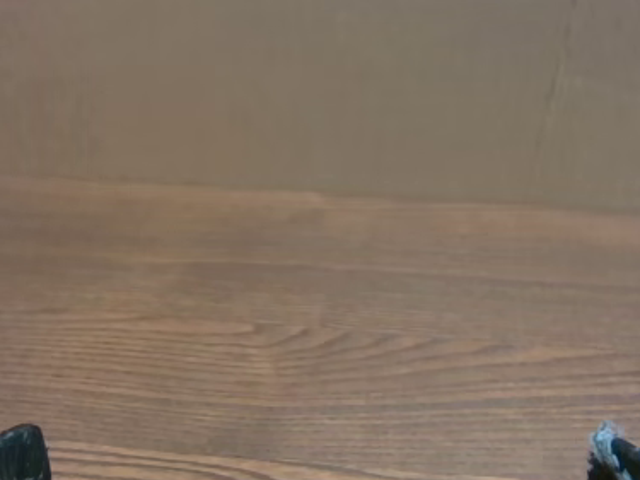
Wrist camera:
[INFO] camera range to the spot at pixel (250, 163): 62.8 centimeters
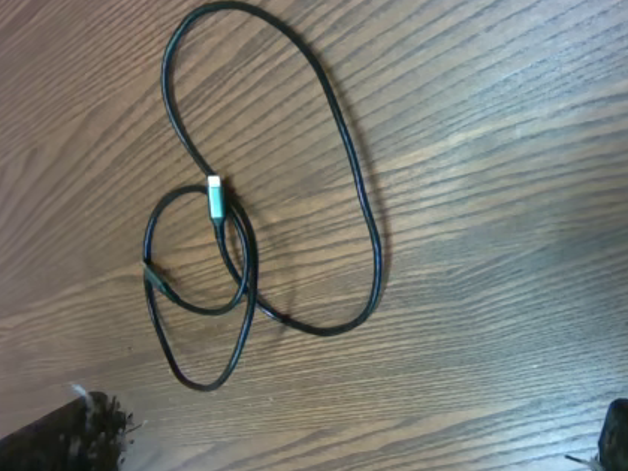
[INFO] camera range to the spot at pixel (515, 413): 28.1 centimeters
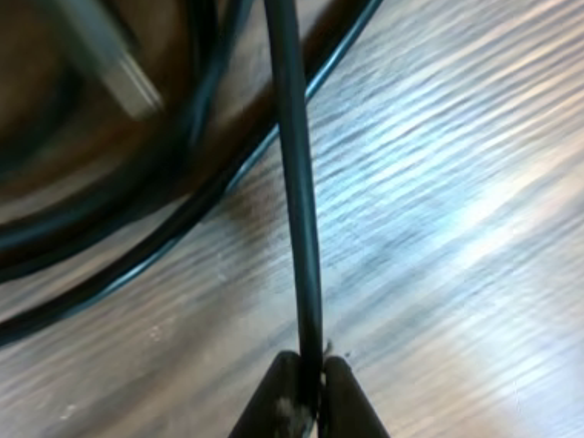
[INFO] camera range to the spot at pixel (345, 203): 11.0 centimeters
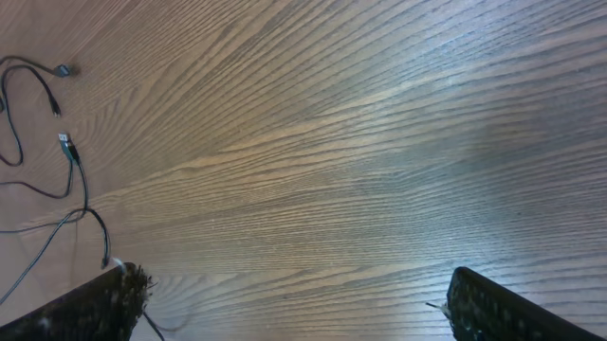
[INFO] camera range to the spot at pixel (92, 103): 47.4 centimeters
